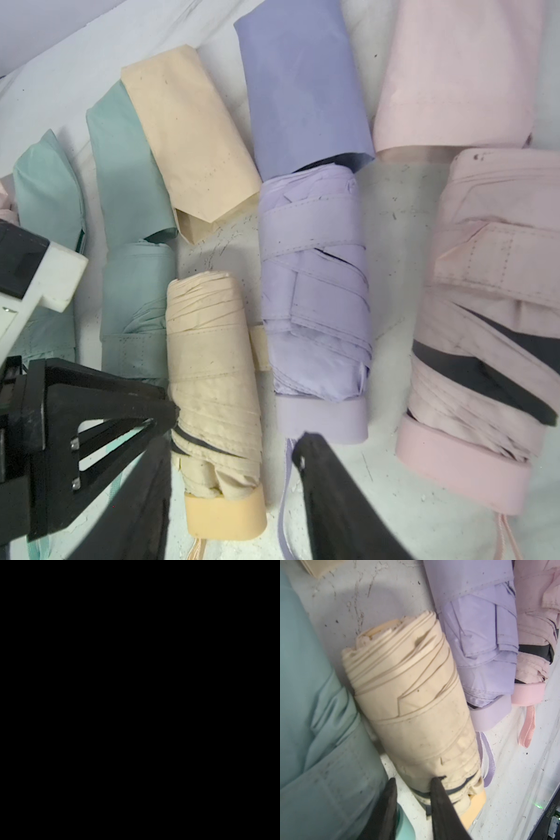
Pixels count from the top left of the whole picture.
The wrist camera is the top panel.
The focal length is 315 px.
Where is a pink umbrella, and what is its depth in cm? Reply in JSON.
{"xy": [503, 314], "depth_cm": 14.8}
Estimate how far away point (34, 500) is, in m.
0.155
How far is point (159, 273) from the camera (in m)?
0.269
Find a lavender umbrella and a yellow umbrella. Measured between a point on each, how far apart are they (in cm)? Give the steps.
Lavender umbrella: at (315, 291), depth ≈ 18.7 cm
Yellow umbrella: at (214, 368), depth ≈ 20.2 cm
Gap in the image plane ≈ 7.7 cm
Depth gap = 20.2 − 18.7 = 1.5 cm
Total distance = √(gap in the image plane² + depth gap²) = √(7.7² + 1.5²) = 7.8 cm
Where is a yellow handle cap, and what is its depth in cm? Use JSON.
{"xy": [225, 514], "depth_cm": 19.1}
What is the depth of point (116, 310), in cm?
26.7
